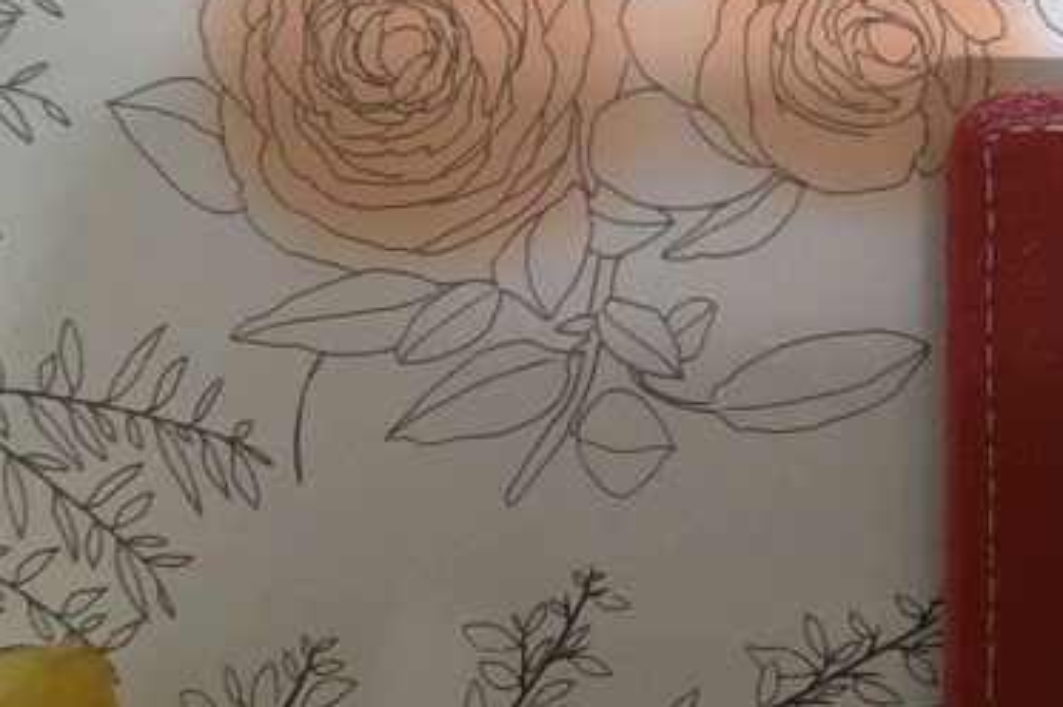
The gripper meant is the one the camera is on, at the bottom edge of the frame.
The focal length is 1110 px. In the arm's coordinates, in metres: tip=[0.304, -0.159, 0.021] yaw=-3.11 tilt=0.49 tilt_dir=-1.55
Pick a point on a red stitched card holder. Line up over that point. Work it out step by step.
Red stitched card holder: pixel (1030, 175)
Going straight down, the gripper lands at: (665, 657)
Offset right in the image ≈ 0.032 m
Offset up in the image ≈ 0.043 m
Image right, in the arm's axes = (cos(yaw), sin(yaw)) = (cos(-3.11), sin(-3.11)) = (-1.000, -0.032)
Image up, in the arm's axes = (-sin(yaw), cos(yaw)) = (0.032, -1.000)
Move = offset right × image right + offset up × image up = 0.032 × (-1.000, -0.032) + 0.043 × (0.032, -1.000) = (-0.031, -0.044) m
New position = tip + move = (0.304, -0.159) + (-0.031, -0.044) = (0.273, -0.203) m
Length of the move = √((-0.031)² + (-0.044)²) = 0.054 m
Lined up before moving (within 0.02 m)? 0.054 ≥ 0.02, so no
